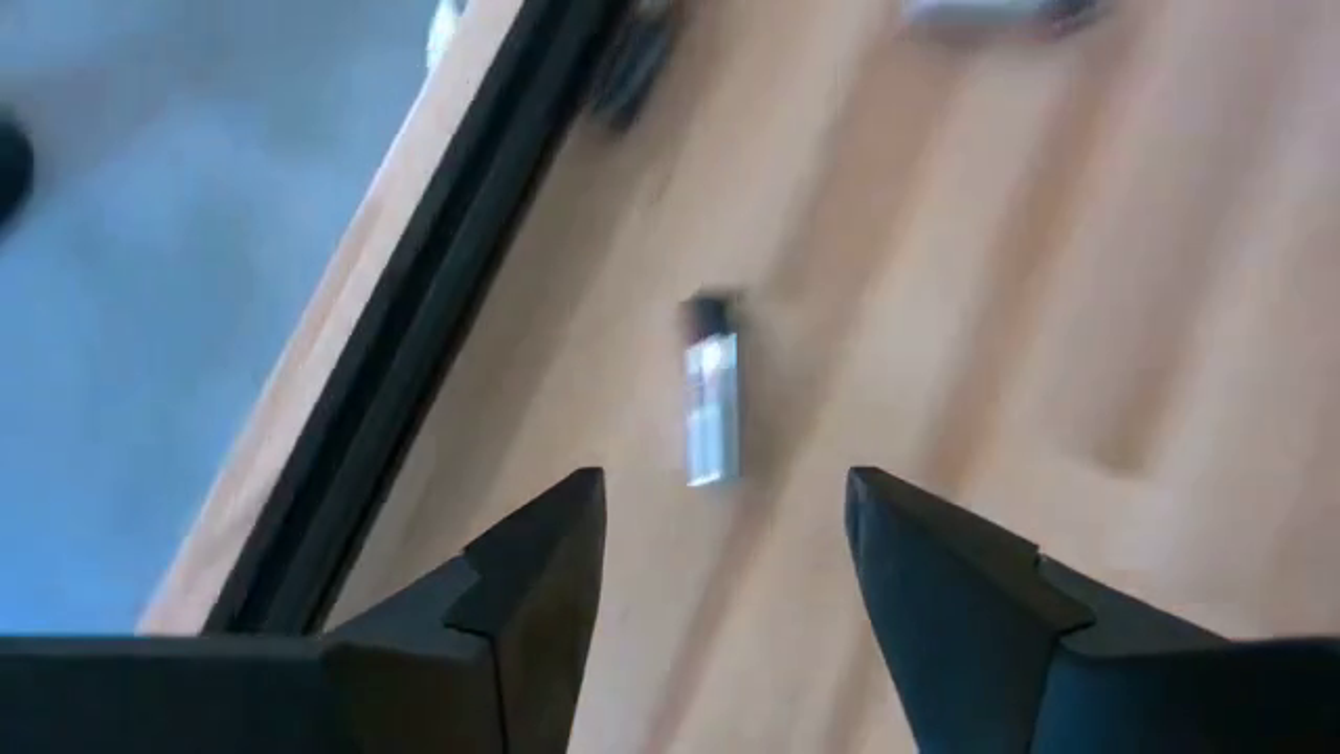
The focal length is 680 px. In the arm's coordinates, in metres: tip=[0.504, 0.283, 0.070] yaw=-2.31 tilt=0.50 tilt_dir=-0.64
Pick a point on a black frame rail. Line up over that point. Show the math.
Black frame rail: at (451, 315)
Spot straight below the gripper: (728, 495)
Error right in the picture ≈ -0.069 m
Error up in the picture ≈ 0.045 m
Picture right, in the arm's axes = (cos(yaw), sin(yaw)) = (cos(-2.31), sin(-2.31)) = (-0.674, -0.739)
Picture up, in the arm's axes = (-sin(yaw), cos(yaw)) = (0.739, -0.674)
Move = error right × picture right + error up × picture up = -0.069 × (-0.674, -0.739) + 0.045 × (0.739, -0.674) = (0.080, 0.021) m
New position = tip + move = (0.504, 0.283) + (0.080, 0.021) = (0.584, 0.304) m
Distance to move = √(0.080² + 0.021²) = 0.083 m
Lined up before moving (within 0.02 m)? 0.083 ≥ 0.02, so no
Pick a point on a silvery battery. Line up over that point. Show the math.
Silvery battery: at (712, 411)
Spot straight below the gripper: (728, 495)
Error right in the picture ≈ -0.004 m
Error up in the picture ≈ 0.022 m
Picture right, in the arm's axes = (cos(yaw), sin(yaw)) = (cos(-2.31), sin(-2.31)) = (-0.674, -0.739)
Picture up, in the arm's axes = (-sin(yaw), cos(yaw)) = (0.739, -0.674)
Move = error right × picture right + error up × picture up = -0.004 × (-0.674, -0.739) + 0.022 × (0.739, -0.674) = (0.019, -0.012) m
New position = tip + move = (0.504, 0.283) + (0.019, -0.012) = (0.523, 0.271) m
Distance to move = √(0.019² + (-0.012)²) = 0.022 m
Lined up before moving (within 0.02 m)? 0.022 ≥ 0.02, so no
